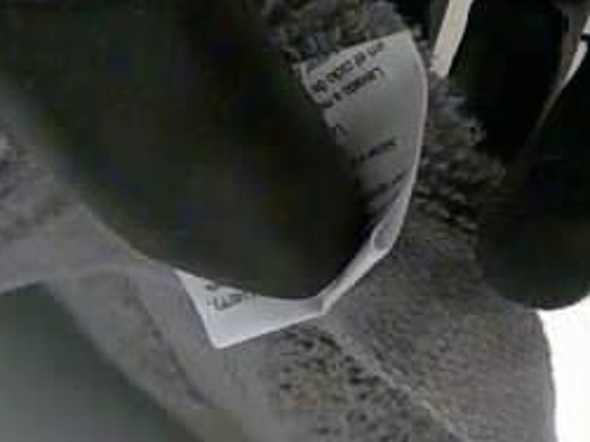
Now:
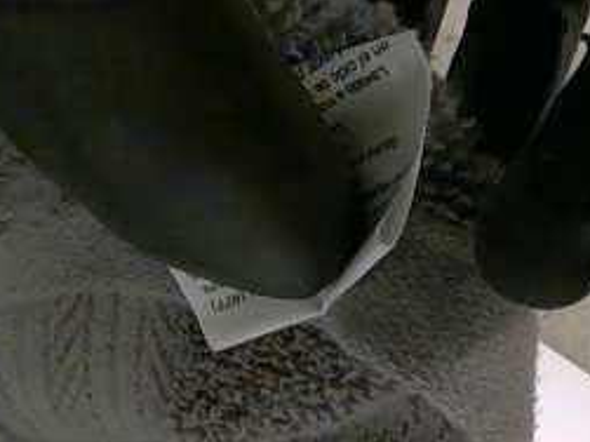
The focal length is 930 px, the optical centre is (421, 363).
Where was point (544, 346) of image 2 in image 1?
out of view
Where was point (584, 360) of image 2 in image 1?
out of view
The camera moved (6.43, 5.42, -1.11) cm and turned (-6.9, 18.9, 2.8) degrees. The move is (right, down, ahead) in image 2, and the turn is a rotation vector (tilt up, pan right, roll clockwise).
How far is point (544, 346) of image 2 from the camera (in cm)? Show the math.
In image 1: out of view, so can't triangulate
Depth by eye ≈ 66.8 cm
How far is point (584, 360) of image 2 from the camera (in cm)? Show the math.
In image 1: out of view, so can't triangulate
Depth by eye ≈ 66.9 cm
